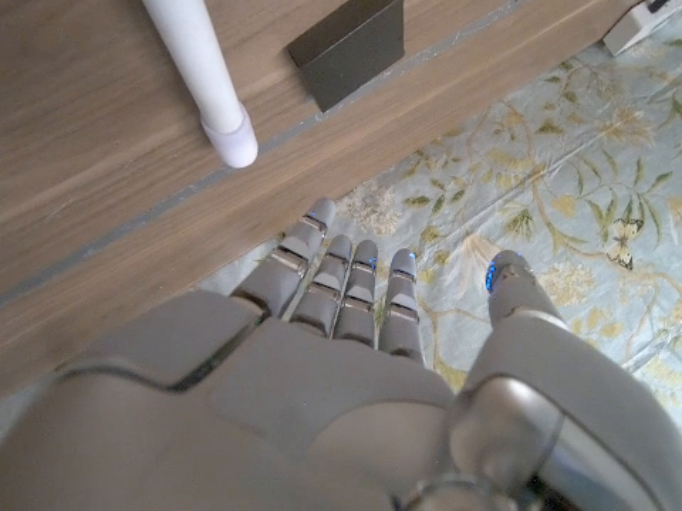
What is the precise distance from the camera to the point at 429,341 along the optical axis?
1.746ft

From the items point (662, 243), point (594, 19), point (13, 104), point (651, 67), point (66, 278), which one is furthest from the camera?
point (651, 67)

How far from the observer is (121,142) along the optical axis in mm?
259

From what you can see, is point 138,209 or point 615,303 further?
point 615,303

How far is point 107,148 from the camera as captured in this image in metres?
0.258

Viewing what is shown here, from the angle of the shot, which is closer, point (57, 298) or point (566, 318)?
point (57, 298)

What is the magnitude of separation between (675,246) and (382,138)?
519 millimetres

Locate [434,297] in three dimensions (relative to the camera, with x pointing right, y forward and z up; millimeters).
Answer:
(166, 539, -69)

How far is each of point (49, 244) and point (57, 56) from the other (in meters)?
0.184

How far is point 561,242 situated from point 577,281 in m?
0.068

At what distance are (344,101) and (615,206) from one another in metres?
0.502

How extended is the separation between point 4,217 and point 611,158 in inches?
31.08

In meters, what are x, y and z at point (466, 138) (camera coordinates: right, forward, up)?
(0.245, 0.589, 0.209)

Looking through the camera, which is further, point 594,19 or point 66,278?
point 594,19

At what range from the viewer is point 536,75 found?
0.604 m

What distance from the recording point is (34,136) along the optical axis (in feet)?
0.738

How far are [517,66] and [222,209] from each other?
0.518m

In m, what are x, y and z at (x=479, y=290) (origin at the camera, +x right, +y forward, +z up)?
(0.243, 0.522, -0.056)

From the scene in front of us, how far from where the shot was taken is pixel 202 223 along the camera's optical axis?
1.387ft

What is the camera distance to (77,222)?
1.011 feet

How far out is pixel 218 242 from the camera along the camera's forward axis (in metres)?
0.494

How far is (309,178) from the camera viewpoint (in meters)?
0.469

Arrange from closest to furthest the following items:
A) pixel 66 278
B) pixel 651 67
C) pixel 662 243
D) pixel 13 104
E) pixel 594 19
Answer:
pixel 13 104
pixel 66 278
pixel 662 243
pixel 594 19
pixel 651 67
